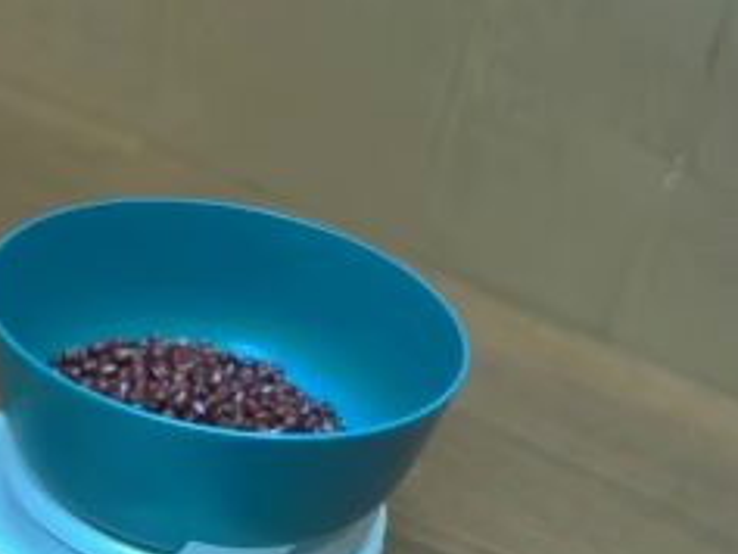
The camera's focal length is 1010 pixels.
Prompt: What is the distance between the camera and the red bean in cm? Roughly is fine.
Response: 37 cm

